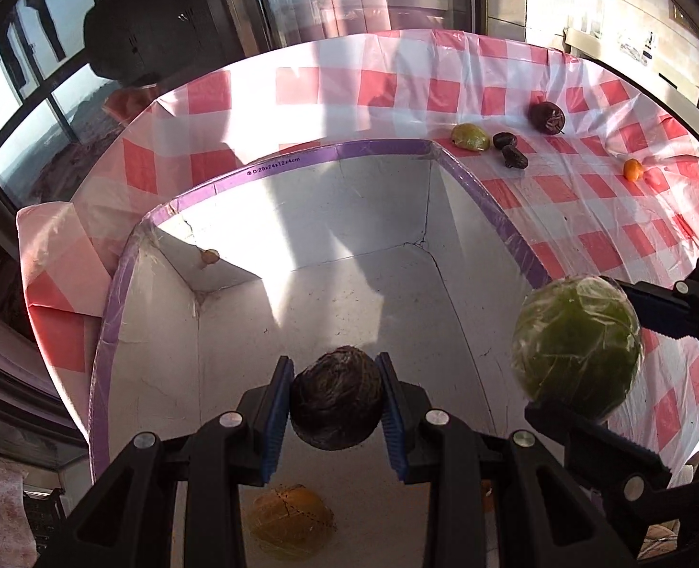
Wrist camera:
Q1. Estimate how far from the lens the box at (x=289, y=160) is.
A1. ~20.2 centimetres

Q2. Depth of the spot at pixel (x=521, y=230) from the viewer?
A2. ~28.9 centimetres

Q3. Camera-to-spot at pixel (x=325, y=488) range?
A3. ~18.1 centimetres

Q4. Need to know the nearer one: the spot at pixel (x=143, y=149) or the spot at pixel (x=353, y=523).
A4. The spot at pixel (x=353, y=523)

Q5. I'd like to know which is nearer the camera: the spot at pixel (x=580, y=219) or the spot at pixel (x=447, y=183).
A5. The spot at pixel (x=447, y=183)

